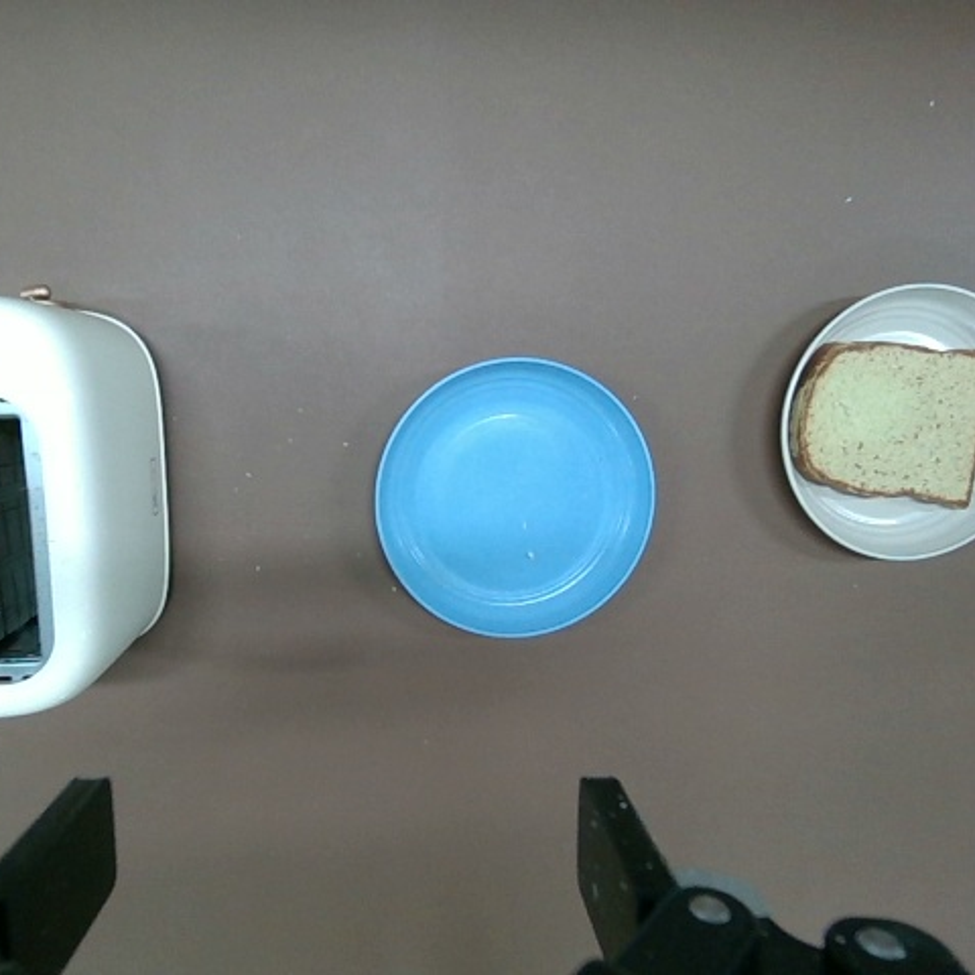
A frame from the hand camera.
What's the distance to the beige plate at pixel <904, 543> from the camera position in cm? Use a full sentence. The camera sees the beige plate at pixel <904, 543> at a depth of 57.8 centimetres.
To pick up the blue plate at pixel <514, 498>, how wide is it across in cm? Use a full sentence. Measured across, the blue plate at pixel <514, 498> comes to 19.9 centimetres.
Say which is nearer to the lens: the white toaster or the blue plate at pixel <514, 498>. Use a full sentence. Between the white toaster and the blue plate at pixel <514, 498>, the one more in the foreground is the white toaster.
